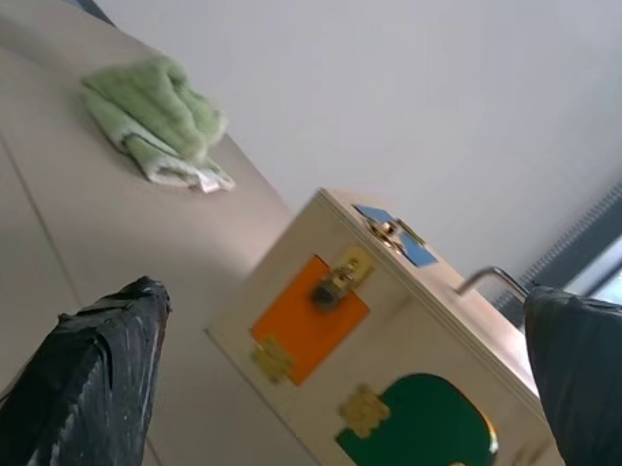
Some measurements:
### depth from camera for point (x=81, y=389)
No need to be exact.
6 cm

### Can you measure point (x=12, y=64) to point (x=81, y=389)? No need to be exact.
54 cm

### Checking: how far is point (x=306, y=275) from my camera right now? No need to be exact.
33 cm

### What depth would a depth sensor at the camera report for point (x=12, y=64)? No need to be exact.
50 cm

### I need to know: is point (x=435, y=367) nearer the camera than point (x=119, y=90) is?
Yep

### At what distance from the camera does point (x=458, y=389) appear? No need to be exact.
29 cm

### Does the gap between the lens and point (x=302, y=307) exceed 20 cm?
Yep

### How far apart are point (x=458, y=389) and point (x=306, y=275) in real space, point to point? No need to be exact.
11 cm

